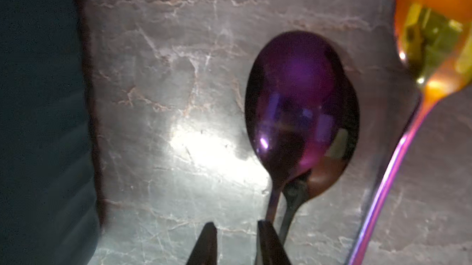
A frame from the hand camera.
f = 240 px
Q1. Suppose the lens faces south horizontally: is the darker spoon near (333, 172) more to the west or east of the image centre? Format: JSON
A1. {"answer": "west"}

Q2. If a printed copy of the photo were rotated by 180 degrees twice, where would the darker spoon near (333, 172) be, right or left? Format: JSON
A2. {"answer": "right"}

